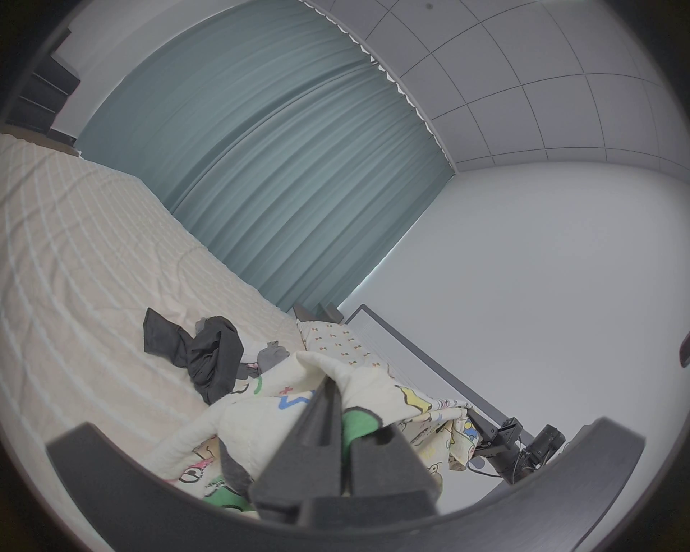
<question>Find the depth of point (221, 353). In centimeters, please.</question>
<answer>36.8 centimeters</answer>
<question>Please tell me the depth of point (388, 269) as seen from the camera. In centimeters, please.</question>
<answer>172.4 centimeters</answer>
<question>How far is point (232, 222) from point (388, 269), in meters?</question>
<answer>1.415 meters</answer>
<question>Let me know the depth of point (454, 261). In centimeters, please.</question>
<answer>120.3 centimeters</answer>
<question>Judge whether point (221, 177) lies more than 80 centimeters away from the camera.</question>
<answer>yes</answer>
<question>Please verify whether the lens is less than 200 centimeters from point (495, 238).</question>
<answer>yes</answer>
